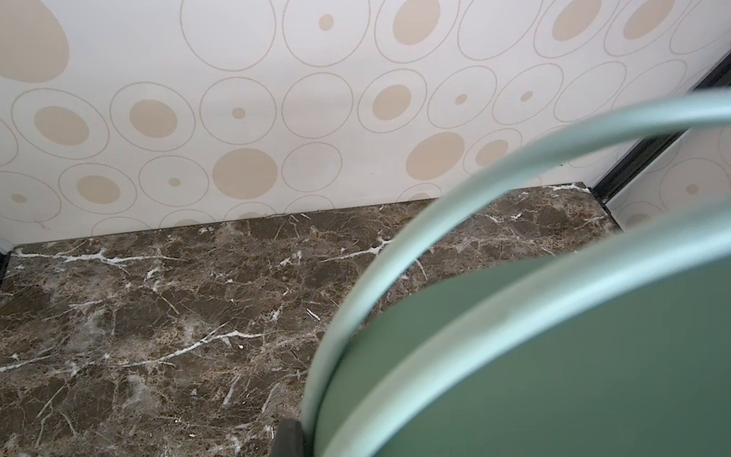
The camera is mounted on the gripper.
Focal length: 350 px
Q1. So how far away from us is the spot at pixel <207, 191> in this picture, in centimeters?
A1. 55.8 centimeters

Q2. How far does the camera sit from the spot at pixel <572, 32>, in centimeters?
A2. 53.8 centimeters

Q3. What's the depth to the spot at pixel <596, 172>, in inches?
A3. 32.9 inches

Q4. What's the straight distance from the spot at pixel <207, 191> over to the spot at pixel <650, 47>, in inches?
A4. 27.6 inches

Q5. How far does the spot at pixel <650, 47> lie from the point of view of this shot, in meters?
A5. 0.600 meters

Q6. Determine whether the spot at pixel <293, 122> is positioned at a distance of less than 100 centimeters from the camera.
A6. Yes

